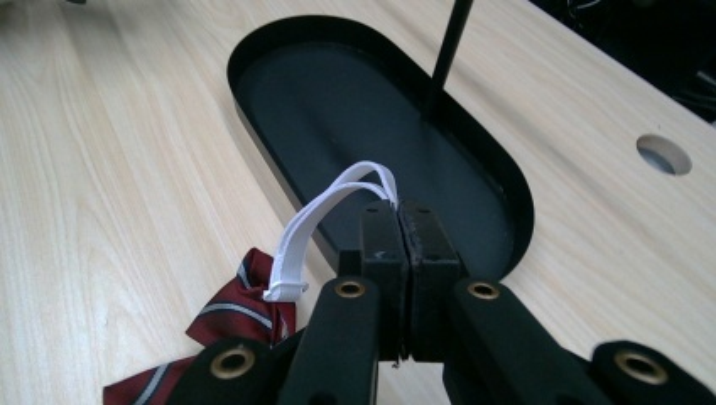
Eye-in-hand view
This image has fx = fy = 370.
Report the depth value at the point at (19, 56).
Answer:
I'd estimate 0.327 m.
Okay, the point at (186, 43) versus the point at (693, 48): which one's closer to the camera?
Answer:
The point at (186, 43) is closer to the camera.
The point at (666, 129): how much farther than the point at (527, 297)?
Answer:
Something like 0.108 m.
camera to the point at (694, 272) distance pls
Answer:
Approximately 0.266 m.
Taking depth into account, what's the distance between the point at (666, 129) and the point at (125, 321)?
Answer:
Roughly 0.478 m.
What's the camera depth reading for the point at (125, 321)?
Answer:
The point at (125, 321) sits about 0.215 m away.
